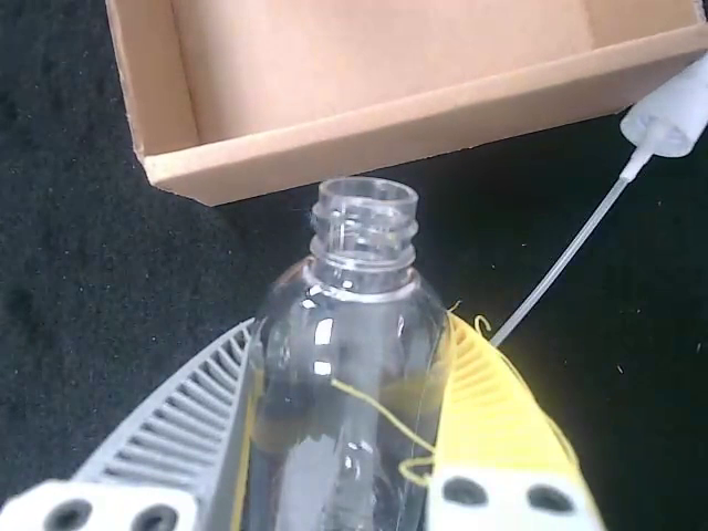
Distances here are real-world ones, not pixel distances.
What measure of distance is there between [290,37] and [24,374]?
0.169 m

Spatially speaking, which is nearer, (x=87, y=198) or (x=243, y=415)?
(x=243, y=415)

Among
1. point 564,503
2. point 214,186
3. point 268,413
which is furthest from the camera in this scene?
point 214,186

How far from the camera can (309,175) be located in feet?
0.583

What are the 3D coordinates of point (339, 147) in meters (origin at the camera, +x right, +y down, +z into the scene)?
(-0.001, -0.033, 0.148)

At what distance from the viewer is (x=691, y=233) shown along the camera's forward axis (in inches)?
7.17

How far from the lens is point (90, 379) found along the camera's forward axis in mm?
196

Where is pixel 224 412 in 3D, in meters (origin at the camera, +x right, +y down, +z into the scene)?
(-0.022, 0.029, 0.094)

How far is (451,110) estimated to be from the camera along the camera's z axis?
0.451 feet

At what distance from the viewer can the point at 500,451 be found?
0.085 meters

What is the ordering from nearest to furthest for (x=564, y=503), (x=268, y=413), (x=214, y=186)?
(x=564, y=503), (x=268, y=413), (x=214, y=186)

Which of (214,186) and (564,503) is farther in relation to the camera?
(214,186)

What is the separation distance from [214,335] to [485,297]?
0.341 feet

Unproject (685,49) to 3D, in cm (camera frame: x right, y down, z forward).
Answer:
(8.9, -5.4, 13.0)

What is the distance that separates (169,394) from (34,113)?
16.9 centimetres

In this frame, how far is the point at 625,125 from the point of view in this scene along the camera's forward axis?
0.178 metres

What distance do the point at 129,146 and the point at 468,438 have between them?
0.174m

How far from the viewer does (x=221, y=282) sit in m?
0.196

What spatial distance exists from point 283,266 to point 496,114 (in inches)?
3.66

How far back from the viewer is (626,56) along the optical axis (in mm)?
131

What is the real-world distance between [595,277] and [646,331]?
26mm

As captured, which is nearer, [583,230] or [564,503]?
[564,503]

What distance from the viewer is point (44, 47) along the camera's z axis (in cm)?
21.1
